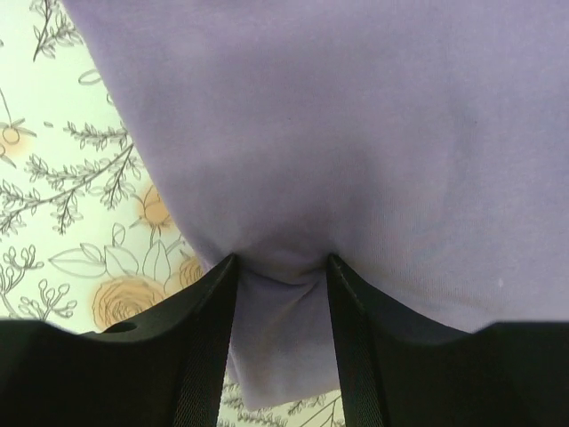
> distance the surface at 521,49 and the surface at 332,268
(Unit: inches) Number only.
4.3
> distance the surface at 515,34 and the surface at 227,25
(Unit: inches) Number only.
4.3
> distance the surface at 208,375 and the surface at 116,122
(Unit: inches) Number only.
4.3
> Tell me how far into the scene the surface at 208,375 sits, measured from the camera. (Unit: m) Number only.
0.092
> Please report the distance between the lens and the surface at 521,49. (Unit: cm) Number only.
13.2
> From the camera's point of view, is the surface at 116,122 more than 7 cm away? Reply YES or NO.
YES
